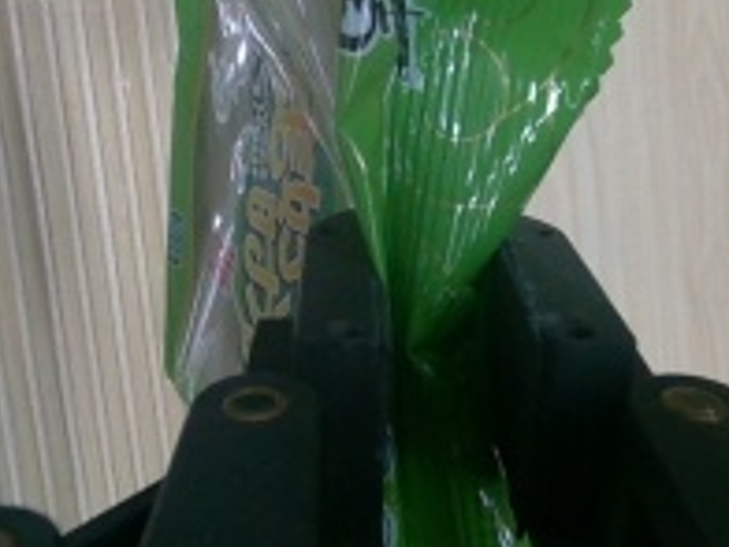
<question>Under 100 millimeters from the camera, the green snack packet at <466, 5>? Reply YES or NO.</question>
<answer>YES</answer>
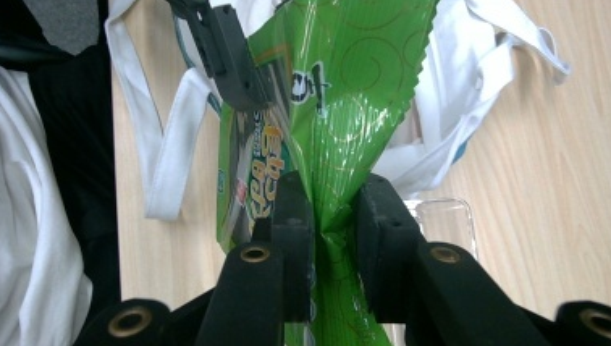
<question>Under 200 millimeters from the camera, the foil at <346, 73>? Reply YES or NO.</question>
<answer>YES</answer>
